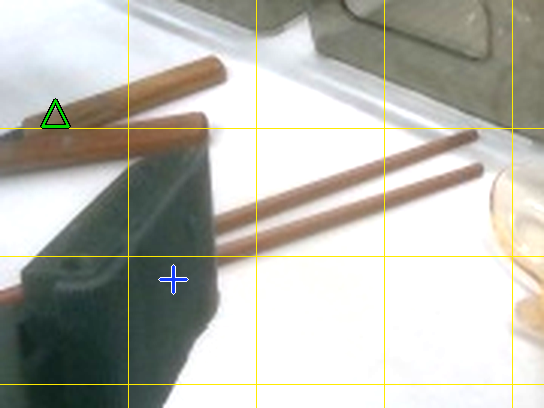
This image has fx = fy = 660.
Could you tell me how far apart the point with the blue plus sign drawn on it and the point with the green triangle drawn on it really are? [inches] 10.3
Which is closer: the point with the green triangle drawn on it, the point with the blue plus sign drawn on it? point with the blue plus sign drawn on it
